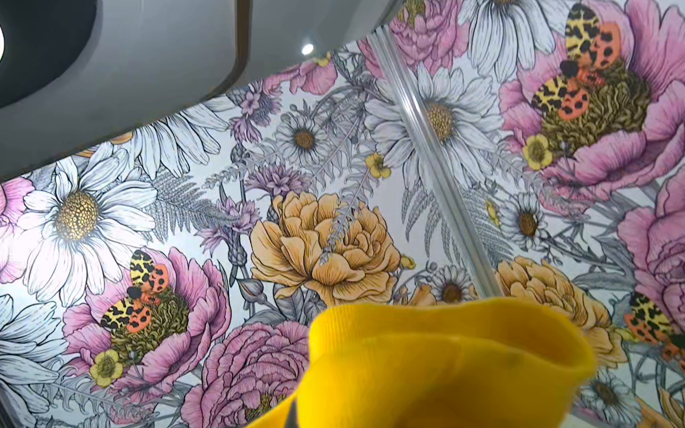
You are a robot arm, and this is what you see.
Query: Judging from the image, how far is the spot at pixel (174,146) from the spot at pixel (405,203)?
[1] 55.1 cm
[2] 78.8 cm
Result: [1] 55.1 cm
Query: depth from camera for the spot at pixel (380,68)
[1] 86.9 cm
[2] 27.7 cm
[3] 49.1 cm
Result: [1] 86.9 cm
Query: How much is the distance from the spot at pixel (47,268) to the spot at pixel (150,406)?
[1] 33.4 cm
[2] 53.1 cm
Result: [1] 33.4 cm
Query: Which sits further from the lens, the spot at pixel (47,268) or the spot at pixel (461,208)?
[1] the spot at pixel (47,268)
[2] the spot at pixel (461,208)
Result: [2] the spot at pixel (461,208)
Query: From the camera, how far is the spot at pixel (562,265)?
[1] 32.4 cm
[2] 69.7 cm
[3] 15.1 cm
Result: [2] 69.7 cm
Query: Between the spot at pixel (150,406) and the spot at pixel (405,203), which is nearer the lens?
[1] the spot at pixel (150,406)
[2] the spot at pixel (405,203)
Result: [1] the spot at pixel (150,406)
